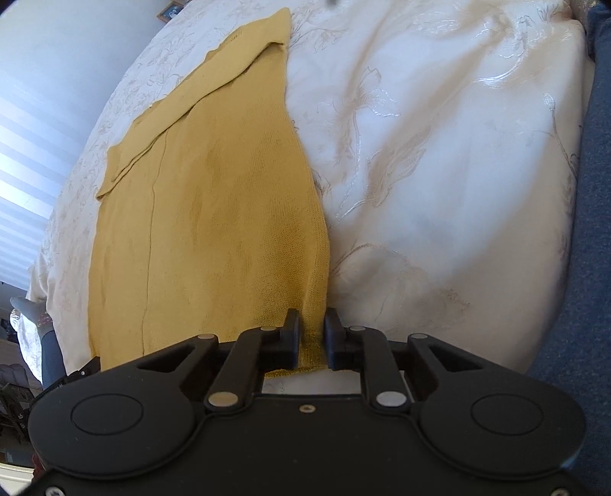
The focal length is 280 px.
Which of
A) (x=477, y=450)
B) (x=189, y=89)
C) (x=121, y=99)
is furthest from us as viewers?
(x=121, y=99)

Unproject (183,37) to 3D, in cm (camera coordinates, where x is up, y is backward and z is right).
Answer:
(55.3, -53.1, -32.9)

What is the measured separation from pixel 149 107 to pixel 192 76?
14.8 centimetres

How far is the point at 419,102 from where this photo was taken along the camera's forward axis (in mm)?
161

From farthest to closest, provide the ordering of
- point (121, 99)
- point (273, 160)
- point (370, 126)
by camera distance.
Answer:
point (121, 99) → point (273, 160) → point (370, 126)

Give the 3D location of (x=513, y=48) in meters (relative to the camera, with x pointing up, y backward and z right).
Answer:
(0.145, -0.123, 0.147)

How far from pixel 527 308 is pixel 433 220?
66 millimetres

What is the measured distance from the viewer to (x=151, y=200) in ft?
0.999

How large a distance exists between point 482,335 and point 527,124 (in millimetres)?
113

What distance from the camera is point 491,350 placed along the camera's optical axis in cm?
10.9

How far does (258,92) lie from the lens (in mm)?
252

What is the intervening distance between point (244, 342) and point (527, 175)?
149 millimetres

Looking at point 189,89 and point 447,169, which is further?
point 189,89

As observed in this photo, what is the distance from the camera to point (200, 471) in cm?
3.5

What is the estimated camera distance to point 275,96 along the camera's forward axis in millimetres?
236

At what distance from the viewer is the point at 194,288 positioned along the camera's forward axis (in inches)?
8.42

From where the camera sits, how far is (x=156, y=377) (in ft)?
0.197

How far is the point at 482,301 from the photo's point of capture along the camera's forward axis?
116 mm

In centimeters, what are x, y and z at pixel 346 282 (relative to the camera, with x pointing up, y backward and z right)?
(-1.8, -15.3, 2.0)

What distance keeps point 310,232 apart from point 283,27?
31.9 cm

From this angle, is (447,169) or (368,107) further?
(368,107)

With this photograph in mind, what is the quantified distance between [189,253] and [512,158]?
0.792 feet

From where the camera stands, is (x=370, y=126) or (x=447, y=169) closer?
(x=447, y=169)
